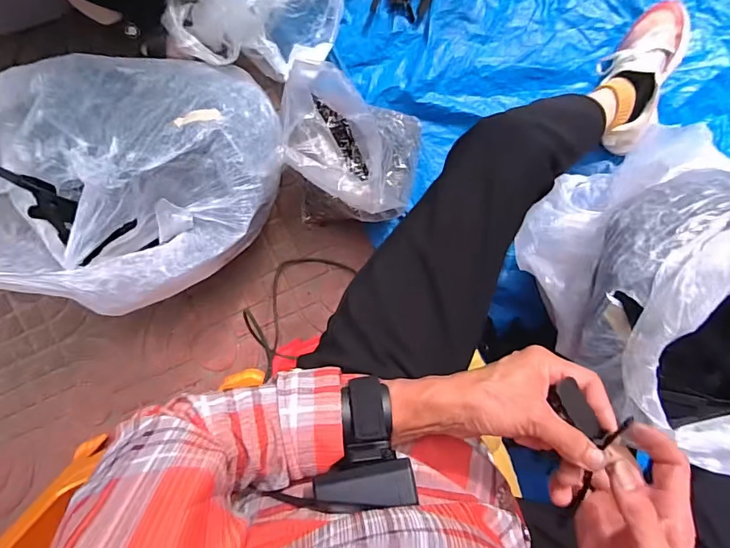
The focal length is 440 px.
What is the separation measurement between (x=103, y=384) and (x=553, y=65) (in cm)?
97.8

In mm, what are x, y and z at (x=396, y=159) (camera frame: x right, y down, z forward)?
(48, -174, 674)

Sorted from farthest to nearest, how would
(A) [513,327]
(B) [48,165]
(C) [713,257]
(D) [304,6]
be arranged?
(A) [513,327] → (D) [304,6] → (B) [48,165] → (C) [713,257]

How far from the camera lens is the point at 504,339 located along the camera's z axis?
0.792 m

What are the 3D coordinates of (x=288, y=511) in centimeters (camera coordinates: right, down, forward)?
(-5.5, 17.1, 32.0)

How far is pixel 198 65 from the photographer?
2.223 ft

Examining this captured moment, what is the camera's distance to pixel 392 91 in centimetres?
75.8

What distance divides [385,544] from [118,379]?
0.759m

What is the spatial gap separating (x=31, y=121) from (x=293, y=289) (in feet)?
1.432

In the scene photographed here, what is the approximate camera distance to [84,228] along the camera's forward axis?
55.2 centimetres

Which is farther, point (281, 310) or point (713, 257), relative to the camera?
point (281, 310)

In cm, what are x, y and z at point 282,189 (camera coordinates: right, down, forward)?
(-14.5, -14.8, 77.7)

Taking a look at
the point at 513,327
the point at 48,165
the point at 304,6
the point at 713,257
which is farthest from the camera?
the point at 513,327

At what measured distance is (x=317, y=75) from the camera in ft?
2.163

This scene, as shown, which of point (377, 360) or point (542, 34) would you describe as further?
point (542, 34)

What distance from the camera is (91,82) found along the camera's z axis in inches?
24.29

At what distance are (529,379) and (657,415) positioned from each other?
24.5 centimetres

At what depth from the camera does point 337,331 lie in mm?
467

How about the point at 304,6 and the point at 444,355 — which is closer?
the point at 444,355

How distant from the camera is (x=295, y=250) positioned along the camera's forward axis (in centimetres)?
79.4

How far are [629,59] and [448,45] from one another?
0.913ft

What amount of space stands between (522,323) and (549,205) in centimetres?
21.0

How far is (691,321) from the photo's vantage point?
15.77 inches
